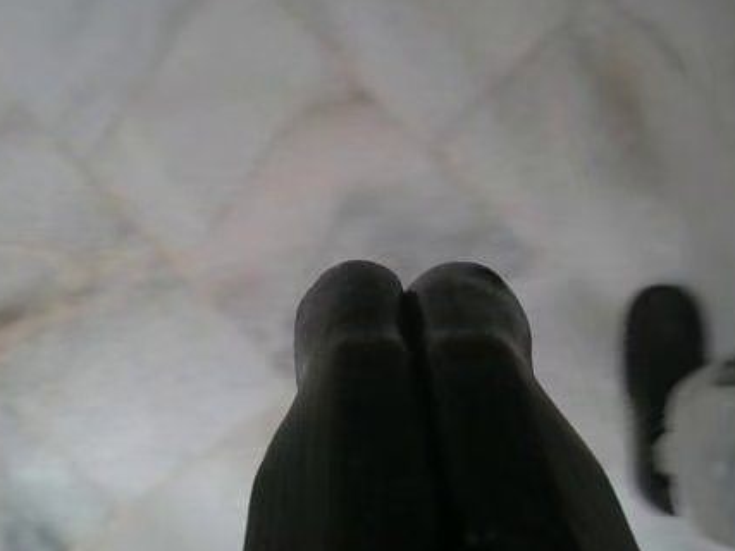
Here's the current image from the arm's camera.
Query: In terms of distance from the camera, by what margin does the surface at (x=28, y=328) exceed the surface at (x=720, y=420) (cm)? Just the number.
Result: 39.9
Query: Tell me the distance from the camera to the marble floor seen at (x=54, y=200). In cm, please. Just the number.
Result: 69.1
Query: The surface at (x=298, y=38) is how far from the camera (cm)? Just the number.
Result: 65.2
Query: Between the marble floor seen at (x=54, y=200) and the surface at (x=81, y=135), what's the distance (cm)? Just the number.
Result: 7.2
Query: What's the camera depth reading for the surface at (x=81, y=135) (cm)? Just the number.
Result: 68.7
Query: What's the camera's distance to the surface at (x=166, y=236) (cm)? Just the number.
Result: 67.2
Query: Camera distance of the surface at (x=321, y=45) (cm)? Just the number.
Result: 64.9
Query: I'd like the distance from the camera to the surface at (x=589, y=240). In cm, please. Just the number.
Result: 62.0
